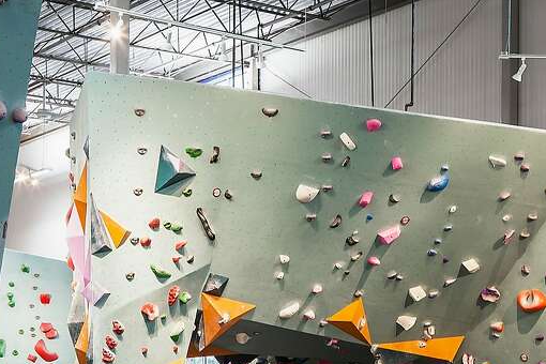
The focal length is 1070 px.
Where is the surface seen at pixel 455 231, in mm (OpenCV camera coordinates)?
(1495, 410, 8803)

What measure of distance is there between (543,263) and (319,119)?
266 cm

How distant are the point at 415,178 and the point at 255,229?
140cm

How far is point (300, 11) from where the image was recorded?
61.1ft

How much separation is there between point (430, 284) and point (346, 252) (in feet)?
3.42

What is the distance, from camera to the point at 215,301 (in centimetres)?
779

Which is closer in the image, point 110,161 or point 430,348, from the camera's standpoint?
point 110,161

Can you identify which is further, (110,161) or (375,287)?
(375,287)

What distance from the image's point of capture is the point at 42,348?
14.4 meters

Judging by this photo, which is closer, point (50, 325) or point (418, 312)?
point (418, 312)

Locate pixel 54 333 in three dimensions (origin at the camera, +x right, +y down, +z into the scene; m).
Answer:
(-3.01, 2.08, 14.58)

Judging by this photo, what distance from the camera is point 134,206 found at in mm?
7384

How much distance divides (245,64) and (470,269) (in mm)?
10730

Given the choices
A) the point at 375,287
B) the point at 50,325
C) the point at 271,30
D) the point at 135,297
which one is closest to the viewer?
the point at 135,297

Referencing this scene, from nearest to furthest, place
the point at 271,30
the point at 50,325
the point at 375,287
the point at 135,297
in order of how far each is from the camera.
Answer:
the point at 135,297 < the point at 375,287 < the point at 50,325 < the point at 271,30

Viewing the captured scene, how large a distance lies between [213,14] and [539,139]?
10986mm

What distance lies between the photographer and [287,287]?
816cm

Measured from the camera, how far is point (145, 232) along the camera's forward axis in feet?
24.2

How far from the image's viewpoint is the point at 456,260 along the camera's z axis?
8971 mm

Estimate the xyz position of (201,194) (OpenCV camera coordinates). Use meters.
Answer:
(-0.50, 0.09, 7.56)

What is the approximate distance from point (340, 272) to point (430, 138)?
1247mm

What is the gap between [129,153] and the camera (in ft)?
24.2

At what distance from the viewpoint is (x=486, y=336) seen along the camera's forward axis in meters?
9.52
